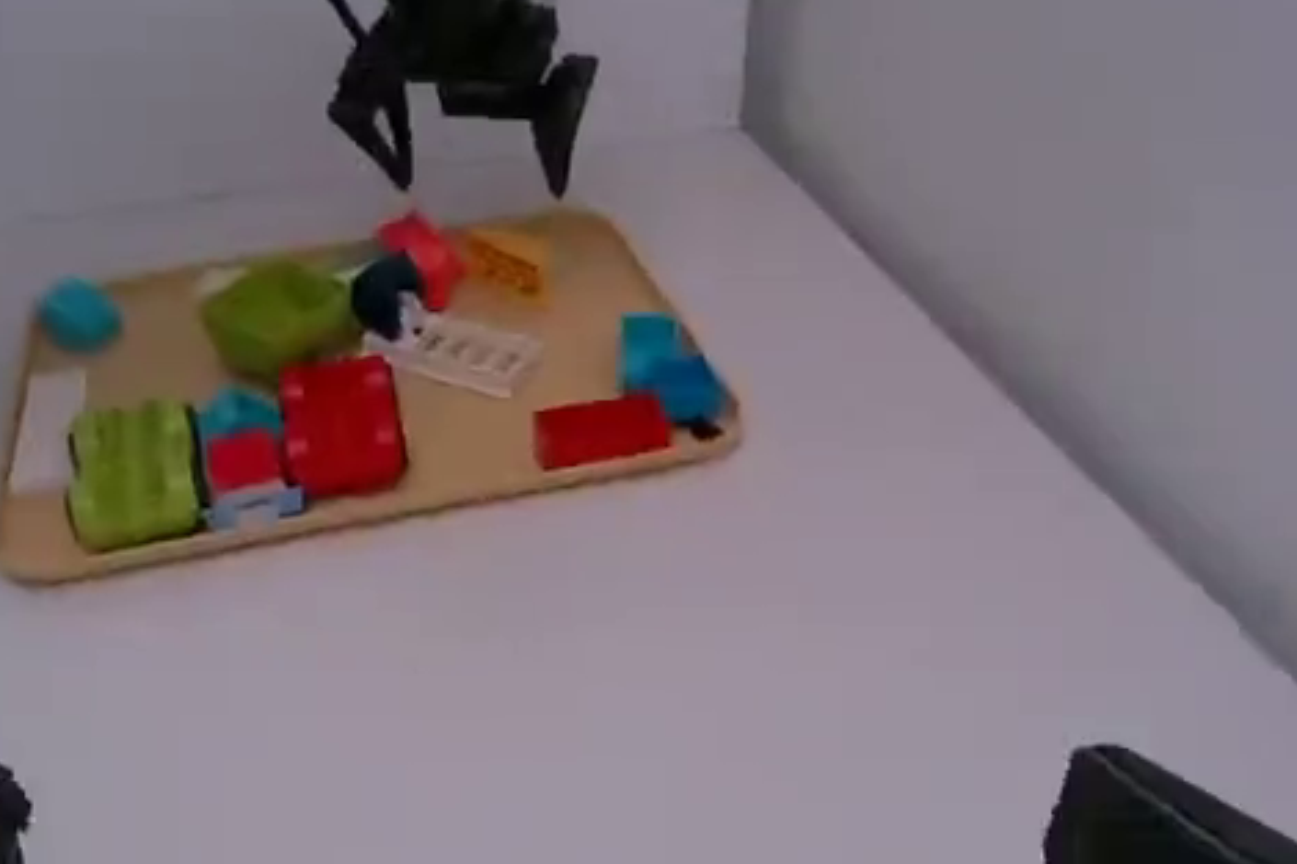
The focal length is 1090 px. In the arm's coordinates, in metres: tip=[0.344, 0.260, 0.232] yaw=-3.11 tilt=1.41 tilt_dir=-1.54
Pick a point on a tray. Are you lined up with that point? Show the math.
Tray: pixel (481, 478)
Going straight down, the gripper lands: below the image
Error right in the image ~ -0.034 m
Error up in the image ~ 0.367 m
Image right, in the arm's axes = (cos(yaw), sin(yaw)) = (cos(-3.11), sin(-3.11)) = (-1.000, -0.032)
Image up, in the arm's axes = (-sin(yaw), cos(yaw)) = (0.032, -1.000)
Move = error right * image right + error up * image up = -0.034 * (-1.000, -0.032) + 0.367 * (0.032, -1.000) = (0.046, -0.366) m
New position = tip + move = (0.344, 0.260) + (0.046, -0.366) = (0.390, -0.106) m
Distance to move = sqrt(0.046**2 + (-0.366)**2) = 0.369 m
Lined up (within 0.02 m)? 0.369 >= 0.02, so no
